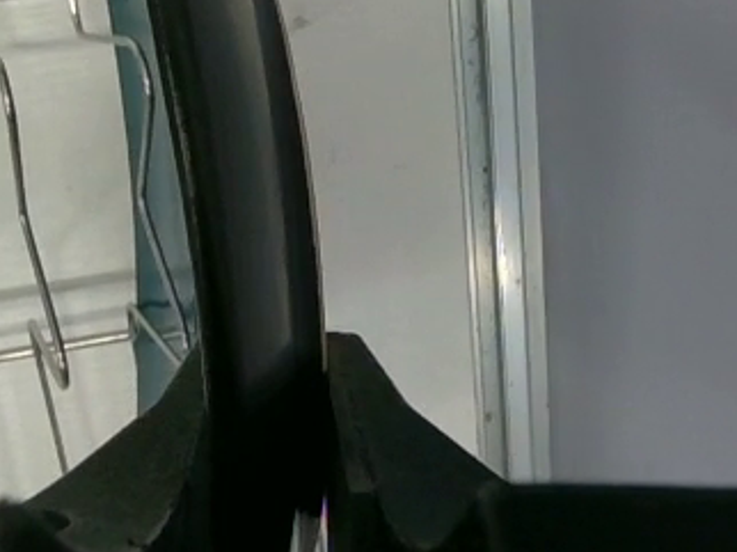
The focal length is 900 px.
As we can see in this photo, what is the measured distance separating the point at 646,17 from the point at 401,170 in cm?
9.0

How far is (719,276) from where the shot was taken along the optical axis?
273 millimetres

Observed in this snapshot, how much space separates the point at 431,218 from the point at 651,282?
7.5 cm

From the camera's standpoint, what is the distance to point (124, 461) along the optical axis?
3.57 inches

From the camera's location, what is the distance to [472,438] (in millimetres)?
342

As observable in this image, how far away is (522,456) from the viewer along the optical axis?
1.140ft

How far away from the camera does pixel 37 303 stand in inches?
11.41

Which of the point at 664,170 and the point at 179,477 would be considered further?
the point at 664,170

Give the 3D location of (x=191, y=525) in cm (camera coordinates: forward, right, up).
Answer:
(7.4, -1.5, -2.0)

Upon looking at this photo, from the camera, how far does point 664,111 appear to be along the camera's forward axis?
28.3 cm

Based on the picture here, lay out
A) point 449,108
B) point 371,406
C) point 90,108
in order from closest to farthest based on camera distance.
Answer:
point 371,406, point 90,108, point 449,108

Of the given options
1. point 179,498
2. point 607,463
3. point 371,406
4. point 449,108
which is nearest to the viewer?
point 179,498

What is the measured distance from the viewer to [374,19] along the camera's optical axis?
287mm

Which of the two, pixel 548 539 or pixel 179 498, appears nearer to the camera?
pixel 548 539

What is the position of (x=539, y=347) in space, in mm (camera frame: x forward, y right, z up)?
(337, 61, -25)

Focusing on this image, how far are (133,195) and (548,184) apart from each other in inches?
5.66

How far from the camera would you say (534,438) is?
34.5 cm

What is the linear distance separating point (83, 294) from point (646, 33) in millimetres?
199

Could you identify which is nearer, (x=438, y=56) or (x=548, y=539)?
(x=548, y=539)

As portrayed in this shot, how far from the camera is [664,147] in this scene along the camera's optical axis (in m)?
0.287

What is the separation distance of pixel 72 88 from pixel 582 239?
0.598 feet

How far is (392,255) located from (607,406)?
0.097 meters

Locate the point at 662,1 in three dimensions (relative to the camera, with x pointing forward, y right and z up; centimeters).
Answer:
(27.2, 8.8, 8.3)
